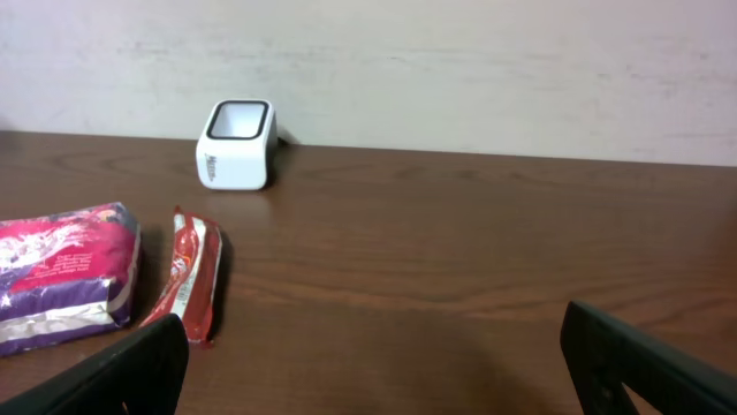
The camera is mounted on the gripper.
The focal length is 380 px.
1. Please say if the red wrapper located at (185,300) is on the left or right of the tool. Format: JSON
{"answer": "left"}
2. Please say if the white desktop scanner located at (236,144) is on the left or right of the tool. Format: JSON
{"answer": "left"}
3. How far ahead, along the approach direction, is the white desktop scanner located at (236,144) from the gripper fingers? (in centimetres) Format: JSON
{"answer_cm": 38.0}
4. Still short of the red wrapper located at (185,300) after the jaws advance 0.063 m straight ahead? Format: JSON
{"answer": true}
